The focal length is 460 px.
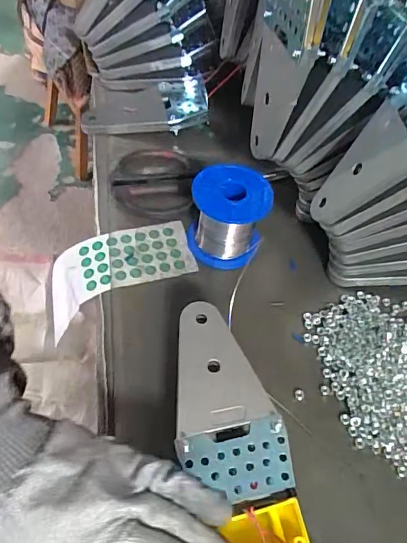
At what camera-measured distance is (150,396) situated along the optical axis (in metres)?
0.329

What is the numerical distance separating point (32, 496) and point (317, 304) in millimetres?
263

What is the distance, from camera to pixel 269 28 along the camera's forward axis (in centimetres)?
33.5

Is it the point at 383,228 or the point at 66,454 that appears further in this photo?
the point at 383,228

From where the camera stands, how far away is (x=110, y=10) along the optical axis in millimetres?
491

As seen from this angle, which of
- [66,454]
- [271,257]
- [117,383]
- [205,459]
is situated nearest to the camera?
[66,454]

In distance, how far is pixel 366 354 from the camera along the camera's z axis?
1.145 ft

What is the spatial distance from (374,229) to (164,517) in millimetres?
252

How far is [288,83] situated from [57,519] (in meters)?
0.300

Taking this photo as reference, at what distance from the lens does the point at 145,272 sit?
39.8 cm

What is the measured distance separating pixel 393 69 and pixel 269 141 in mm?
100

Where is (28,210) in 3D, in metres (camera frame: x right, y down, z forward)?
(-0.611, -0.209, 1.630)

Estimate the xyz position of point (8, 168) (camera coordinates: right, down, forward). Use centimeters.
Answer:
(-70.2, -37.0, 168.5)

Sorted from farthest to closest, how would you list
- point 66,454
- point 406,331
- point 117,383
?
point 406,331 > point 117,383 > point 66,454

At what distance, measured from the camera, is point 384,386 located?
1.105ft

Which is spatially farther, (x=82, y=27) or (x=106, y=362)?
(x=82, y=27)

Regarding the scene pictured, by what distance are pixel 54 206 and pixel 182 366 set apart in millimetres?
1411

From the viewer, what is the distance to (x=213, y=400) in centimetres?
29.4

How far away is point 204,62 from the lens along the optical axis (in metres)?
0.515

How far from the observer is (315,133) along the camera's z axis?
356 mm

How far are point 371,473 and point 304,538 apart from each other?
0.260ft

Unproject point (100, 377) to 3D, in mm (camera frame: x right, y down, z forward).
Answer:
(-79, 81, 348)

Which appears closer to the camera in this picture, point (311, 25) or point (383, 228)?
point (311, 25)
